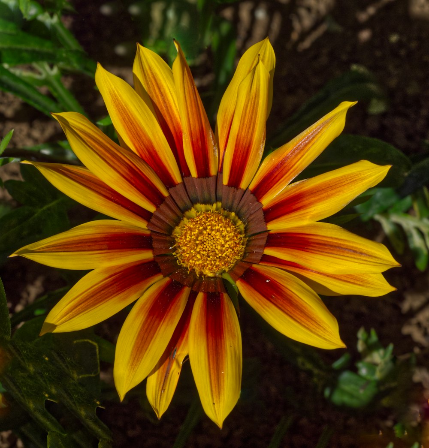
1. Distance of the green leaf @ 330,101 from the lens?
That's 193 millimeters.
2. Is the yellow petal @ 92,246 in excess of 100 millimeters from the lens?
Yep.
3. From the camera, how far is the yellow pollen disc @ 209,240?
About 167 millimeters from the camera.
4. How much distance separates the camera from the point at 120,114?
Depth: 146 millimeters.
